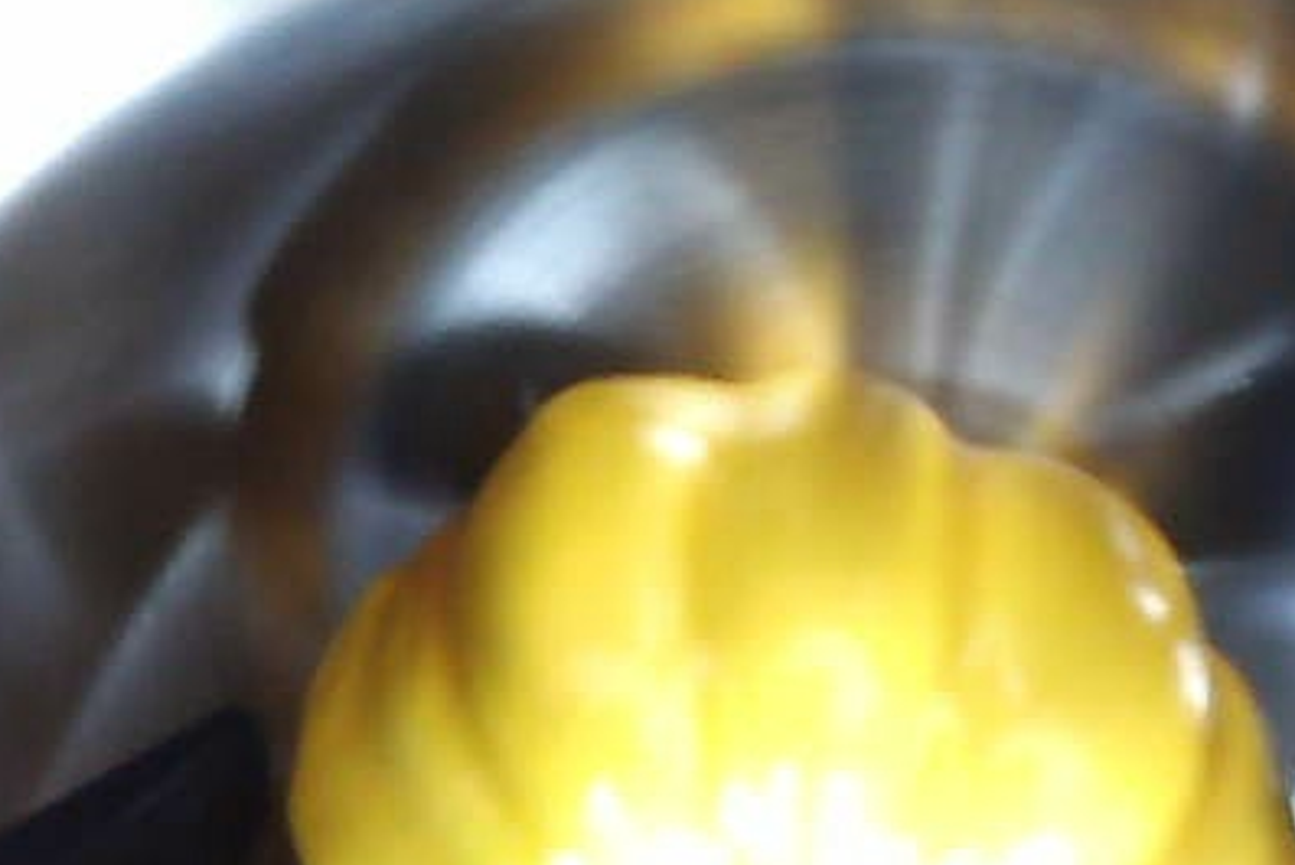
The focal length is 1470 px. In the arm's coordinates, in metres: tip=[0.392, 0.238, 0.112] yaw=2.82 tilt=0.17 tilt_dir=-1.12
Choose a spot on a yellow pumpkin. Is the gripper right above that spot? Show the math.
Yellow pumpkin: pixel (794, 703)
Spot straight below the gripper: (798, 754)
Error right in the picture ≈ 0.003 m
Error up in the picture ≈ 0.021 m
Picture right, in the arm's axes = (cos(yaw), sin(yaw)) = (cos(2.82), sin(2.82)) = (-0.949, 0.316)
Picture up, in the arm's axes = (-sin(yaw), cos(yaw)) = (-0.316, -0.949)
Move = error right × picture right + error up × picture up = 0.003 × (-0.949, 0.316) + 0.021 × (-0.316, -0.949) = (-0.009, -0.019) m
Goal = tip + move = (0.392, 0.238) + (-0.009, -0.019) = (0.383, 0.219) m
Length of the move = √((-0.009)² + (-0.019)²) = 0.021 m
Lined up (within 0.02 m)? 0.021 ≥ 0.02, so no
